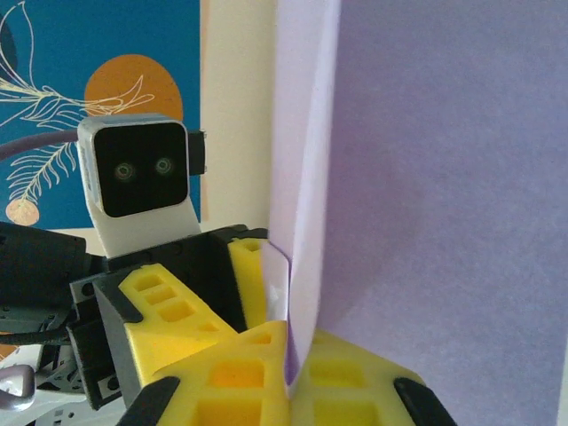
Input: Tell me how far into the scene the surface at (159, 267) sits, measured from the camera. Answer in inches.
Output: Approx. 5.6 inches
Input: Can you tell me whether the surface at (130, 175) or the surface at (35, 226) is closer to the camera?
Output: The surface at (130, 175)
Input: Is the surface at (342, 374) nearer to the camera than the surface at (161, 37), or the other way round?
Output: The surface at (342, 374)
Input: Tell me the distance between the camera and the surface at (329, 358). Answer in inches.
Output: Approx. 2.8 inches
Input: please estimate depth for the surface at (240, 122)
Answer in inches.
Output: Approx. 25.9 inches
